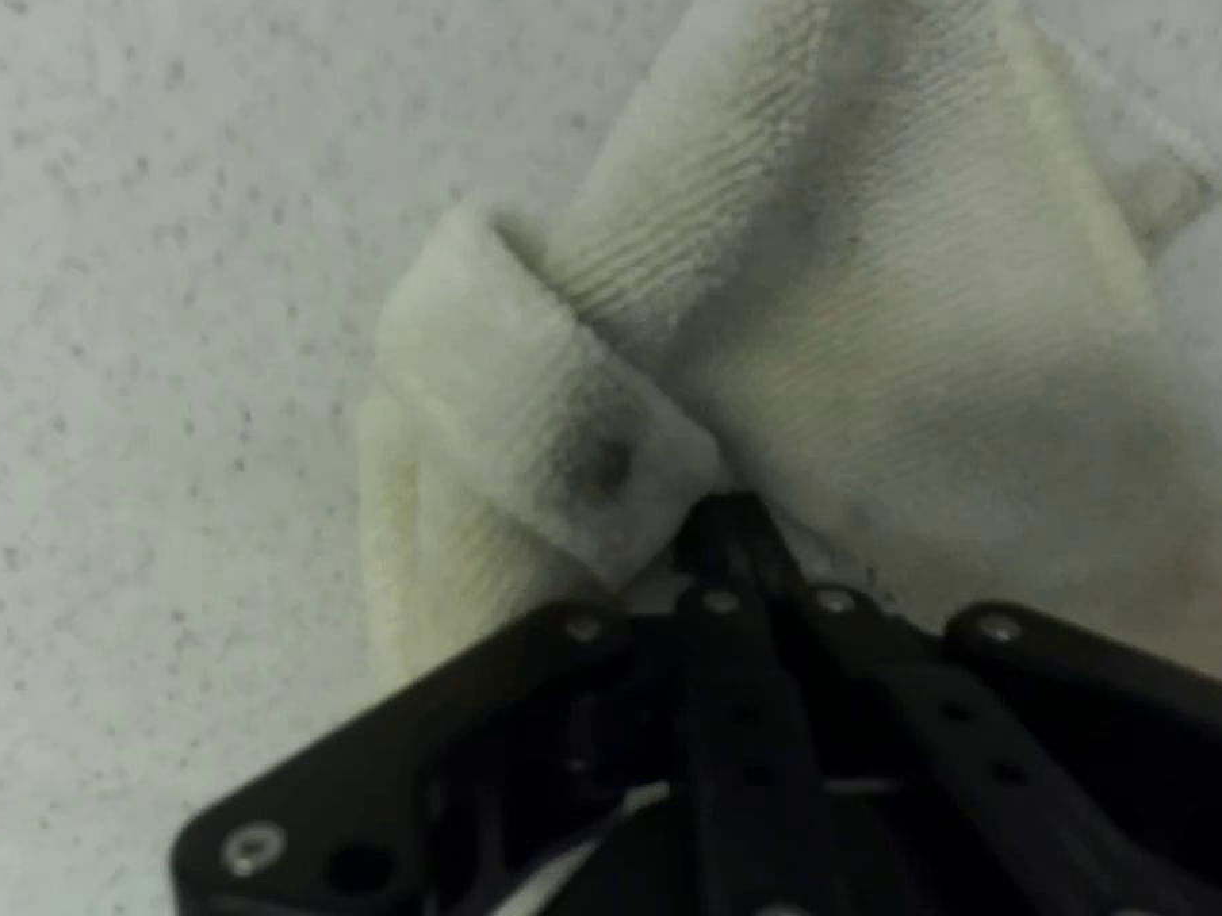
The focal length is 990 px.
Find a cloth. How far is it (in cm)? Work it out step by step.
Location: (824, 315)
Endpoints: (382, 313), (1155, 313)
Apparent span = 1155 − 382 = 773 px
True span ≈ 12.5 cm
Distance from the camera = focal length × true span / apparent span = 990 × 12.5 / 773 = 16.0 cm
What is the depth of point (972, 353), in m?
0.162
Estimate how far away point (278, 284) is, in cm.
15.7
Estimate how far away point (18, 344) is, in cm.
15.8
